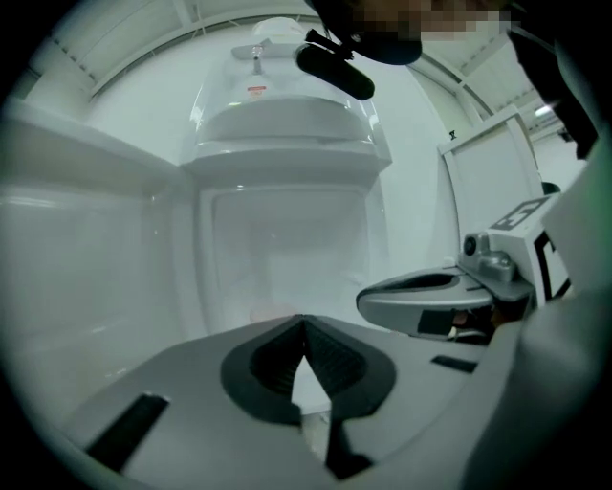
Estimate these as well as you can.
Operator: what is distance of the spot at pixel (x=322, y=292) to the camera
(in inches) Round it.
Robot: Maybe 12 inches.
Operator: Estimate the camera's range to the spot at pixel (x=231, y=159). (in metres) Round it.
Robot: Estimated at 0.15 metres.
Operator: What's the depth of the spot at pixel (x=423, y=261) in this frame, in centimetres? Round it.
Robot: It's 35 centimetres away.
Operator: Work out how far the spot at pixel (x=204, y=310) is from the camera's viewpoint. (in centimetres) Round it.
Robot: I'd estimate 17 centimetres.
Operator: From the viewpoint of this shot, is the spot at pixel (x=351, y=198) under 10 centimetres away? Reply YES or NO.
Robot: NO.
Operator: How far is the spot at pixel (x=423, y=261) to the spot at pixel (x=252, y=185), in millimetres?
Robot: roughly 463 millimetres
